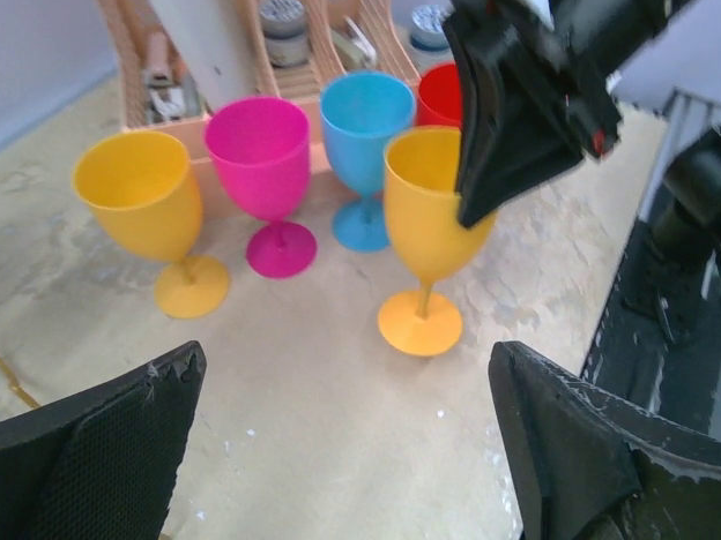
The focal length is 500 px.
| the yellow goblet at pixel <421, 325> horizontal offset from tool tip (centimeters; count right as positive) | +4 |
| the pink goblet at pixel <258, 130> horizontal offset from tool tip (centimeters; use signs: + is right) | -10 |
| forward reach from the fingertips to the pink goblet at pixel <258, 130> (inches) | 12 |
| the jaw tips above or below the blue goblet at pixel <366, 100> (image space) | below |
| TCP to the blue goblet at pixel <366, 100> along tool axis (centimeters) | 34 |
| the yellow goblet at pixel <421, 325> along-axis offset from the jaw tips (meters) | 0.18 |
